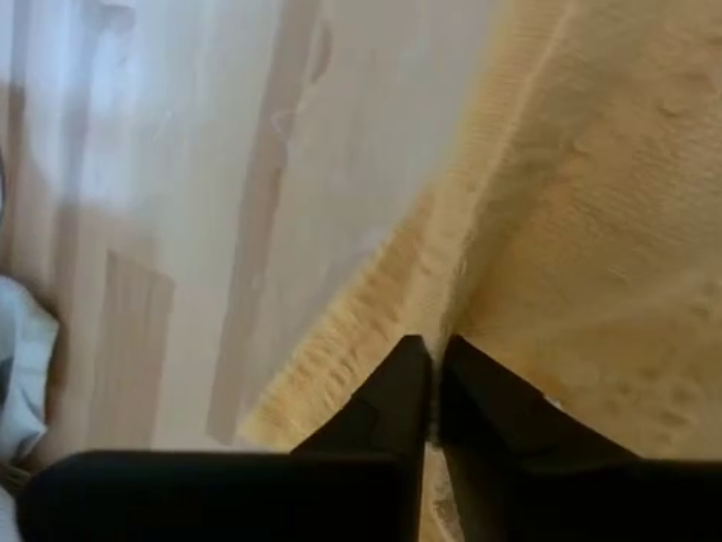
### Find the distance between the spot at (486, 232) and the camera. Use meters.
0.118 meters

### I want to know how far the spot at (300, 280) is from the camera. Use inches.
6.8 inches

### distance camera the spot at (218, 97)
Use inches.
7.2 inches

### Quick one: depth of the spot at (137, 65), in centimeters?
20.2 centimeters

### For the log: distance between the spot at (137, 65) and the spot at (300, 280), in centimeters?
11.7 centimeters

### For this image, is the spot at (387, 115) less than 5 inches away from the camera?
no

